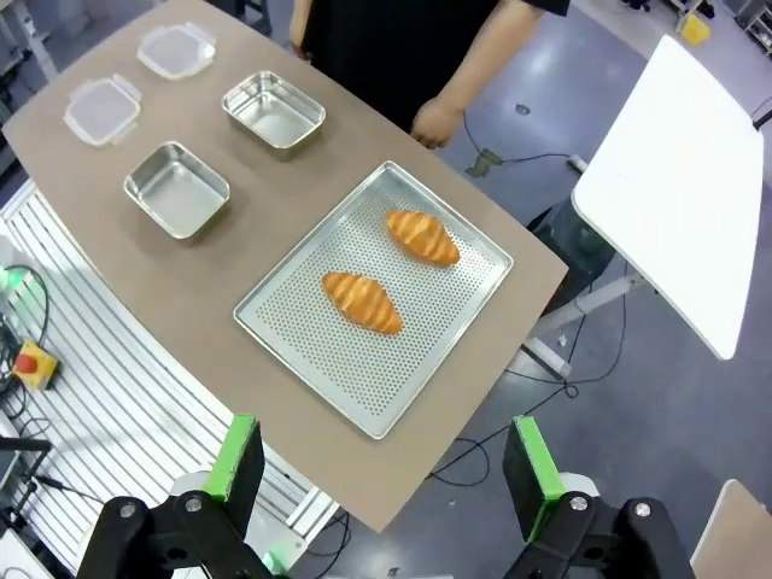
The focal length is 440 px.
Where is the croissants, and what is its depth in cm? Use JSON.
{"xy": [360, 303], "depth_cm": 66.8}
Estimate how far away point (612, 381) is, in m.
1.727
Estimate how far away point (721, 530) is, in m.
0.817
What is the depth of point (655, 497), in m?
1.610
